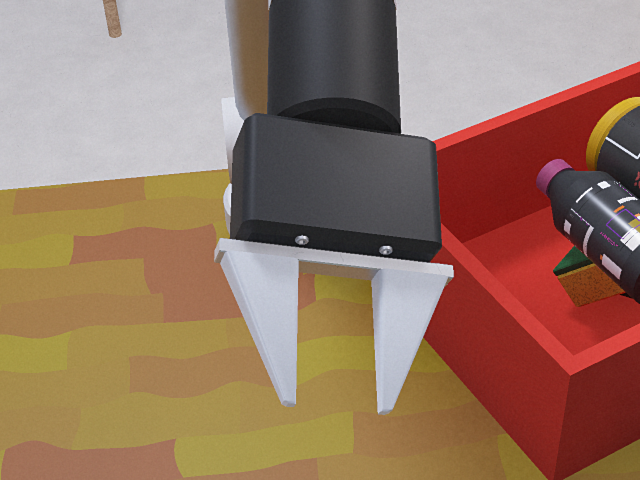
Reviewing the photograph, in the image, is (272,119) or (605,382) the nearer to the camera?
(272,119)

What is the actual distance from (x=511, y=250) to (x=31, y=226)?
1.450 ft

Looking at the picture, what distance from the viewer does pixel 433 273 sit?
462mm

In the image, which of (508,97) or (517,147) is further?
(508,97)

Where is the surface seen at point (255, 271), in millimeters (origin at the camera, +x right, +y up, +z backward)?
(-25, -12, -440)

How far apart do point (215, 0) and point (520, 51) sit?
707 mm

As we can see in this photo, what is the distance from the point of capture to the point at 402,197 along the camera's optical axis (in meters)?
0.461

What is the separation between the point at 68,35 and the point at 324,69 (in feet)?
7.168

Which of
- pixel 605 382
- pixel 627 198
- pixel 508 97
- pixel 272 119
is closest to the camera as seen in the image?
pixel 272 119

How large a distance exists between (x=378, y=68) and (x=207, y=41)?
2.079m

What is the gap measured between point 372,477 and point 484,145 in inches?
11.71

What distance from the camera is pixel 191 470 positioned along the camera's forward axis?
2.825 ft

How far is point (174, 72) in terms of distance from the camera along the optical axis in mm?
2420

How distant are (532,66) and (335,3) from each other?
6.464 ft

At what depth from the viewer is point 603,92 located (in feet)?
3.303

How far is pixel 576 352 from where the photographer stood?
3.050 ft

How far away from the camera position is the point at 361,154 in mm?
465

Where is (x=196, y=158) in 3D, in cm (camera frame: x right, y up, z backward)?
(-23.5, 15.5, -219.9)

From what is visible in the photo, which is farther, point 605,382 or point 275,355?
point 605,382

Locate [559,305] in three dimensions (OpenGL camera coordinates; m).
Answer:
(0.201, -0.055, -0.970)

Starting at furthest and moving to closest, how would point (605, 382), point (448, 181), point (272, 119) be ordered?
point (448, 181) → point (605, 382) → point (272, 119)

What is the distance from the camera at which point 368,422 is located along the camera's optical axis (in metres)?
0.889

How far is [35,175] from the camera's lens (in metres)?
2.179
